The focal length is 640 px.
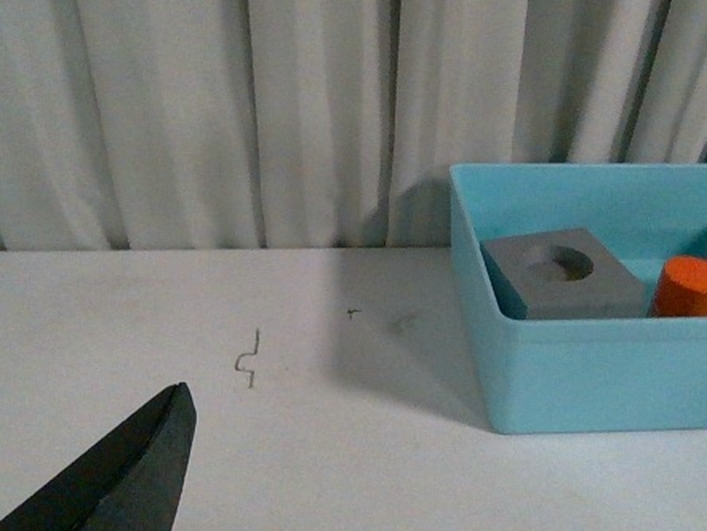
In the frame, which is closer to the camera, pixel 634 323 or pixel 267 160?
pixel 634 323

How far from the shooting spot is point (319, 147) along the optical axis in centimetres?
57.1

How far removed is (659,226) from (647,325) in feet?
0.884

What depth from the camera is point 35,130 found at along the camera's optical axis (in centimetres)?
54.8

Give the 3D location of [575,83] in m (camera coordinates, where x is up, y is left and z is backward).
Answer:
(0.162, -0.198, -0.557)

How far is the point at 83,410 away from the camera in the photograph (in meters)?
0.460

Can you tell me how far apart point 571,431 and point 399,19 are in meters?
0.340

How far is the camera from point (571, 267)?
0.470 m

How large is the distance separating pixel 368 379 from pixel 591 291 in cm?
17.3

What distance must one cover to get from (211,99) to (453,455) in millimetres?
349

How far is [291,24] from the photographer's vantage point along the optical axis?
1.634 ft

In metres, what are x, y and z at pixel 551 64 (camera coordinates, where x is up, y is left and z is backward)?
(0.176, -0.173, -0.547)

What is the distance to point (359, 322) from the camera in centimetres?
53.9

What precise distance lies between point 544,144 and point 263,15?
0.919ft

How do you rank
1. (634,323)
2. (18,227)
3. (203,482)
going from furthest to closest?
(18,227), (203,482), (634,323)

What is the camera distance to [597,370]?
15.33 inches

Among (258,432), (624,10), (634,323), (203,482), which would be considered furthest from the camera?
(624,10)

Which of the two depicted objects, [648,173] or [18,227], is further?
[18,227]

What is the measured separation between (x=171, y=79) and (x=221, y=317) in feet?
0.661

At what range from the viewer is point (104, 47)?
513mm

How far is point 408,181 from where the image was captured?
0.592 metres

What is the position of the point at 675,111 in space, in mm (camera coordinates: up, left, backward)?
(139, -290, -557)

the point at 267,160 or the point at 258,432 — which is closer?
the point at 258,432
